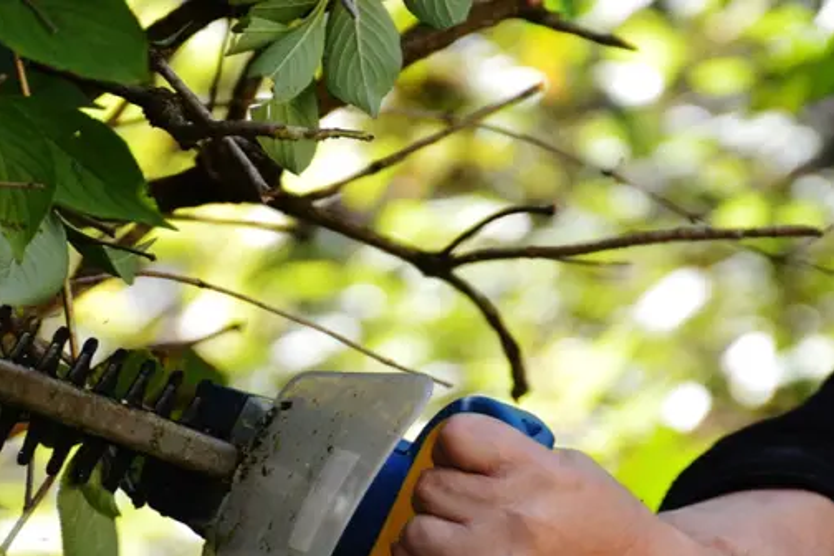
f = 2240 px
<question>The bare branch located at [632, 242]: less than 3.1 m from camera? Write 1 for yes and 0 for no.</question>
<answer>1</answer>
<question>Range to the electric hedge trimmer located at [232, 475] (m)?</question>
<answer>1.037</answer>
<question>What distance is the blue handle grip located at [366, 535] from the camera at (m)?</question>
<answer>1.064</answer>
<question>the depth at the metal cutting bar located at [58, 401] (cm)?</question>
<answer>96.6</answer>
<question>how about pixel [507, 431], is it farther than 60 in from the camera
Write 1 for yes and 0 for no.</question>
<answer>0</answer>
